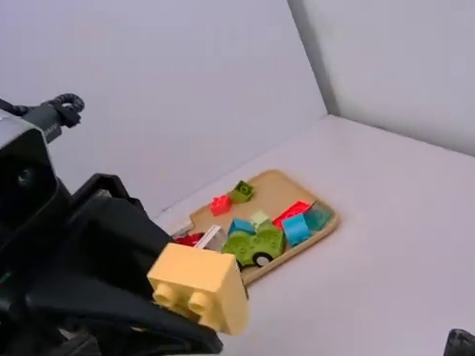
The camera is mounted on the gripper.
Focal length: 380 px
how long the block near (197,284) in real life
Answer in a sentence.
It measures roughly 0.045 metres.
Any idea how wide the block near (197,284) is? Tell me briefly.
The block near (197,284): about 0.030 metres.
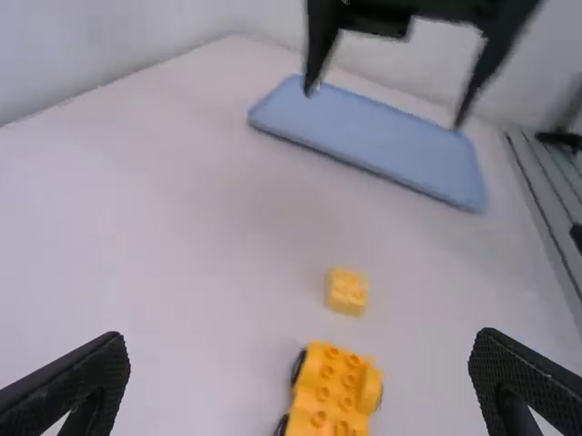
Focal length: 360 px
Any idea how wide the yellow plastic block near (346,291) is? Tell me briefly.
The yellow plastic block near (346,291): about 0.036 metres.
